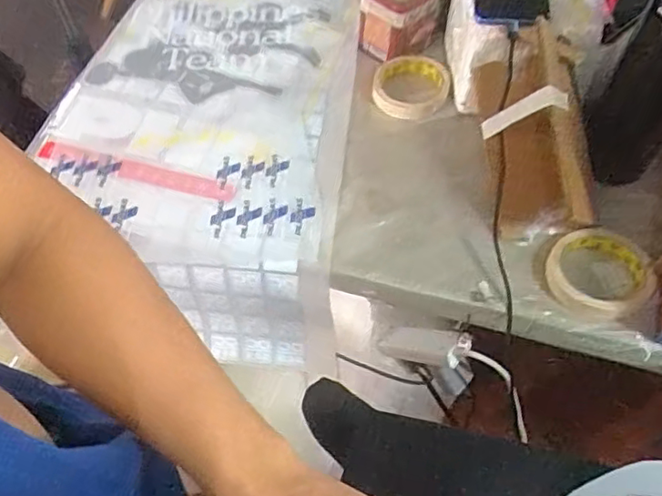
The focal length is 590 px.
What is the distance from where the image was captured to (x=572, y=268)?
63.4 cm

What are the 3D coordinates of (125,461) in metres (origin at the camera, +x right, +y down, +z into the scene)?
(-0.114, 0.119, 0.311)

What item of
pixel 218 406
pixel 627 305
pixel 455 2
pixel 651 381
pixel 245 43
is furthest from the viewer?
pixel 245 43

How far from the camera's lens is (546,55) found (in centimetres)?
68.4

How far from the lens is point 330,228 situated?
658 mm

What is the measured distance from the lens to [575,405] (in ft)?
2.352

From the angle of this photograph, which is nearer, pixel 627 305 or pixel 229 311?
pixel 627 305

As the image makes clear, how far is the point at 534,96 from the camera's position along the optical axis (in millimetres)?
607

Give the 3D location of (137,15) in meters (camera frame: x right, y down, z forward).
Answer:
(-0.299, -0.357, 0.914)

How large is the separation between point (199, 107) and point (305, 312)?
1.007ft

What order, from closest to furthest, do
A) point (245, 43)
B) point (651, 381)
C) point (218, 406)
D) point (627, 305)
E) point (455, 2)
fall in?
point (218, 406) → point (627, 305) → point (651, 381) → point (455, 2) → point (245, 43)

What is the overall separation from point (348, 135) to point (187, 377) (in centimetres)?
48.9

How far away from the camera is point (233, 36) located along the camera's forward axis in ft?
2.865

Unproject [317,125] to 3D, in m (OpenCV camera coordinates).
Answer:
(-0.019, -0.152, 0.754)

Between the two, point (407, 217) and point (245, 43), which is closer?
point (407, 217)

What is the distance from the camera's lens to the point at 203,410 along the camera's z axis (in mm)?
326

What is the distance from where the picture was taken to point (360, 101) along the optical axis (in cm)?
77.5

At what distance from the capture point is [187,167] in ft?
2.341

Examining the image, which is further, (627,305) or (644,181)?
(644,181)

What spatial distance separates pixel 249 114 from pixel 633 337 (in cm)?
50.0

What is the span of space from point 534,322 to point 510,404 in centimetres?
15.2

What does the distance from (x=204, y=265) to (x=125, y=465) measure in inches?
13.90

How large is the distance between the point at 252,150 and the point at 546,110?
0.326 meters
